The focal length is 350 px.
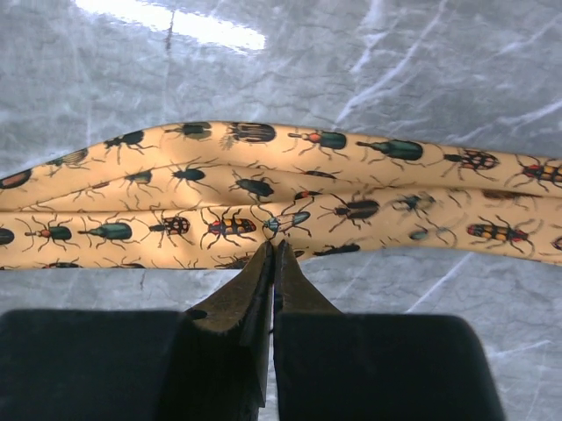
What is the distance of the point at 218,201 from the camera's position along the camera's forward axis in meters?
0.181

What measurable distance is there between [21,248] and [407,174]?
21.7cm

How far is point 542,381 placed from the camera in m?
0.226

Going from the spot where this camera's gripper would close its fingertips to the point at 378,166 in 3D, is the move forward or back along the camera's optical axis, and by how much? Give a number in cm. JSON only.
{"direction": "forward", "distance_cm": 2.5}

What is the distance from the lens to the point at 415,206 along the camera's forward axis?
173mm

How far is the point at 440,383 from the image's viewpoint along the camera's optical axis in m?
0.029

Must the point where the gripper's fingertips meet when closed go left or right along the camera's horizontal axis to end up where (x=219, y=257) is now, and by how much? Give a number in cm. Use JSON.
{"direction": "left", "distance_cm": 3.2}

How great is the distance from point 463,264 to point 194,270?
15.7 centimetres

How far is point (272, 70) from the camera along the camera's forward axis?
0.165 meters

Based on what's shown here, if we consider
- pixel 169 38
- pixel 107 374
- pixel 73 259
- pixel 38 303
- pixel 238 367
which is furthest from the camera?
pixel 38 303

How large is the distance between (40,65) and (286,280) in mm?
167

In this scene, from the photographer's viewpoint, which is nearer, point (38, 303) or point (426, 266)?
point (426, 266)

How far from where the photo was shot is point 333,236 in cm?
17.8

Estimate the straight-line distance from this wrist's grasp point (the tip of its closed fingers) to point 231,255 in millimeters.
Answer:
44

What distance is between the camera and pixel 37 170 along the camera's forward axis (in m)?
0.185

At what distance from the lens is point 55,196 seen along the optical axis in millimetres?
190

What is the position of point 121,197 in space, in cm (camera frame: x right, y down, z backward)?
(-9.0, -0.6, -18.5)

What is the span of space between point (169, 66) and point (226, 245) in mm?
93

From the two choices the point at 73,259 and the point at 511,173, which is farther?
the point at 73,259

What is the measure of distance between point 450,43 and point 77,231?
8.40 inches

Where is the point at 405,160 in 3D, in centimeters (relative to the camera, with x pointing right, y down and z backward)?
(5.9, -2.5, -17.3)

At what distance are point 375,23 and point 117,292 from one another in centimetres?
20.9

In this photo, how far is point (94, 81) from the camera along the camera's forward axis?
0.170 meters

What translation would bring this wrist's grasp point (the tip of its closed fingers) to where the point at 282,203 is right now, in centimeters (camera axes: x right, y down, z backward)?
(0.3, -2.1, -2.9)

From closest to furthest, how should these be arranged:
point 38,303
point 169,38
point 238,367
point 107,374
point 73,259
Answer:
point 107,374 < point 238,367 < point 169,38 < point 73,259 < point 38,303

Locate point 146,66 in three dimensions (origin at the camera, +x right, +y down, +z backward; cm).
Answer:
(-6.9, -7.0, -16.7)

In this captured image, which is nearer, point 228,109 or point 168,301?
point 228,109
